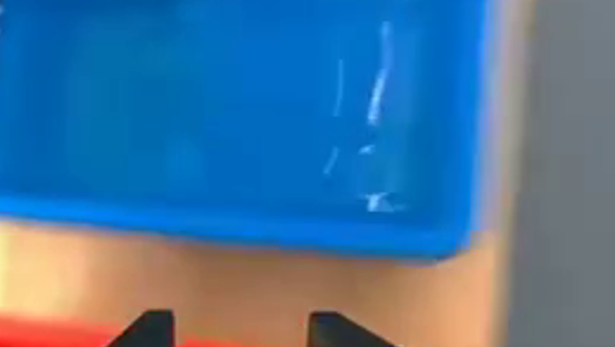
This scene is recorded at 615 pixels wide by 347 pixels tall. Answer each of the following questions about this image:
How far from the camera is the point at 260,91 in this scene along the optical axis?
22.1cm

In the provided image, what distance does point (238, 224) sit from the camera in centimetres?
15.6

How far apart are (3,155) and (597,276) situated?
18.5cm

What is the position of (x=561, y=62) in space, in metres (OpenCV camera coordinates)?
(0.078, -0.035, 0.262)

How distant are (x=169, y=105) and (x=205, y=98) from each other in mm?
11

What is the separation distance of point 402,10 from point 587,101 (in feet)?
0.25

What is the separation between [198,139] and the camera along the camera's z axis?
0.726ft

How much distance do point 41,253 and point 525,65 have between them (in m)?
0.17

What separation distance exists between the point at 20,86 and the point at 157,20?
0.156 ft

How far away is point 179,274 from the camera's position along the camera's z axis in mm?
223

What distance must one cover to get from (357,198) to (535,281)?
0.07m

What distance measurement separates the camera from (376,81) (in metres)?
0.22

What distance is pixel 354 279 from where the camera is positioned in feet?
0.71

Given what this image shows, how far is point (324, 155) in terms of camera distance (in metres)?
0.22

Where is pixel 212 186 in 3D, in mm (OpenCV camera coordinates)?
(-28, 4, 218)

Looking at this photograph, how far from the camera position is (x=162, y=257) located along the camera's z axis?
22.4cm

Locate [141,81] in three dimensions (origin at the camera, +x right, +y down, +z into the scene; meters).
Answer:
(-0.050, -0.027, 0.226)

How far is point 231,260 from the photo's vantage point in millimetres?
221
